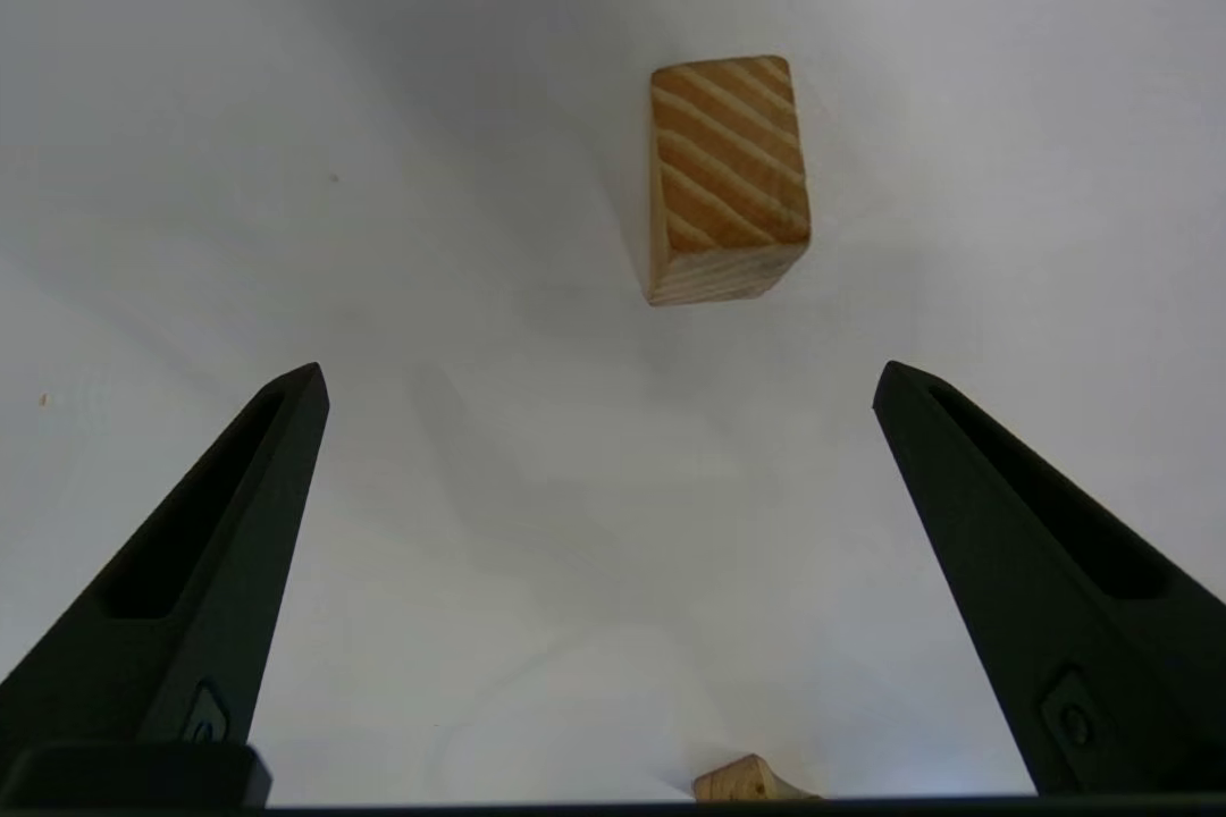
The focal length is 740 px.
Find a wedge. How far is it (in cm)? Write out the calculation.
Location: (725, 182)
Endpoints: (648, 180), (806, 180)
Apparent size = 806 − 648 = 158 px
Real size ≈ 2.7 cm
Depth = focal length × real size ÷ apparent size = 740 × 2.7 ÷ 158 = 12.6 cm
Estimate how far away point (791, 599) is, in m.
0.224
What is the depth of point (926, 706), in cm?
26.7
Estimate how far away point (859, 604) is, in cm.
22.8
